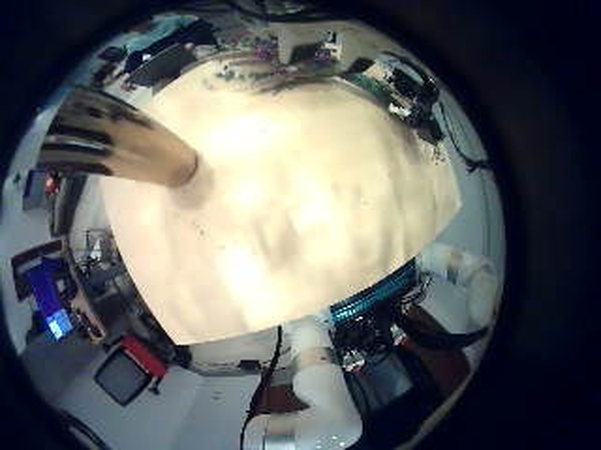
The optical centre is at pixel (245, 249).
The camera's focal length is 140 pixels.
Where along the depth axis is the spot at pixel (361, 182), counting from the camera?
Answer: approximately 8.5 in
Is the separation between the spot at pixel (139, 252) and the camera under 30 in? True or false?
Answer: true
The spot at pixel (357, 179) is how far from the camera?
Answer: approximately 8.5 in
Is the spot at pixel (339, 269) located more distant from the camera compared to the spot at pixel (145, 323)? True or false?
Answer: false
